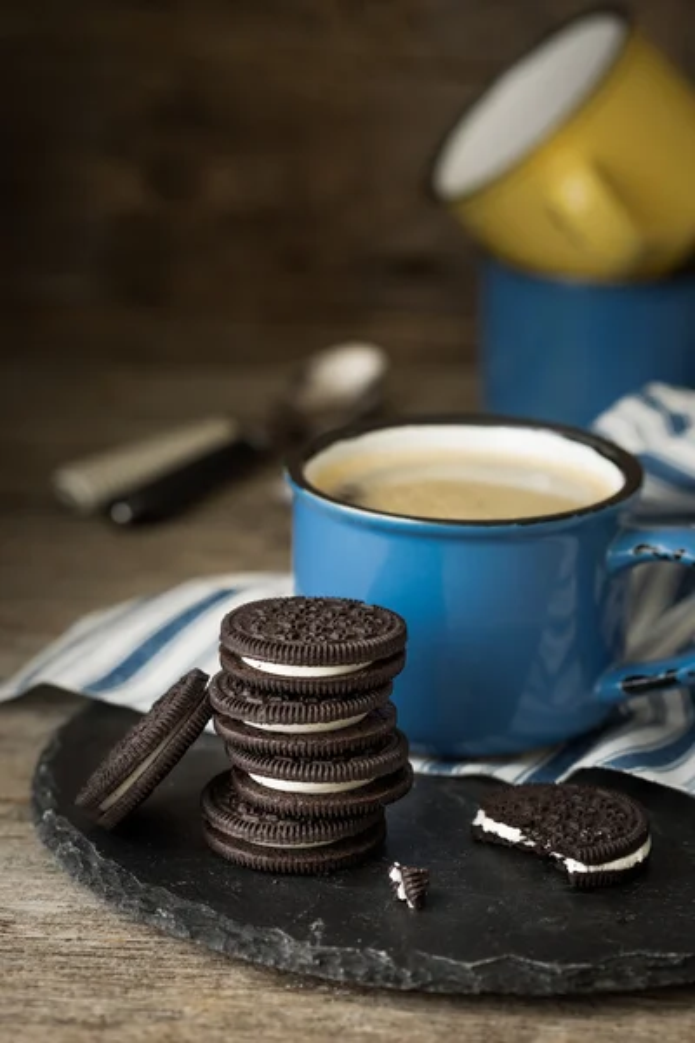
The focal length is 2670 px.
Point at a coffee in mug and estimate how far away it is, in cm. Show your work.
Location: (454, 477)
Edges: (308, 470), (614, 491)
Apparent size = √((614 − 308)² + (491 − 470)²) = 307 px
True size ≈ 8.3 cm
Depth = focal length × true size / apparent size = 2670 × 8.3 / 307 = 72.2 cm
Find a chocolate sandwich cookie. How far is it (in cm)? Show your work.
Location: (291, 706)
Edges: (211, 701), (384, 704)
Apparent size = √((384 − 211)² + (704 − 701)²) = 173 px
True size ≈ 4.0 cm
Depth = focal length × true size / apparent size = 2670 × 4.0 / 173 = 61.7 cm
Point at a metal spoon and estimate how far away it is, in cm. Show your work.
Location: (284, 426)
Edges: (117, 524), (384, 357)
Apparent size = √((384 − 117)² + (524 − 357)²) = 315 px
True size ≈ 11.7 cm
Depth = focal length × true size / apparent size = 2670 × 11.7 / 315 = 99.2 cm
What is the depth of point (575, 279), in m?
0.902
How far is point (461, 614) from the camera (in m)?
0.664
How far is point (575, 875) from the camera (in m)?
0.617
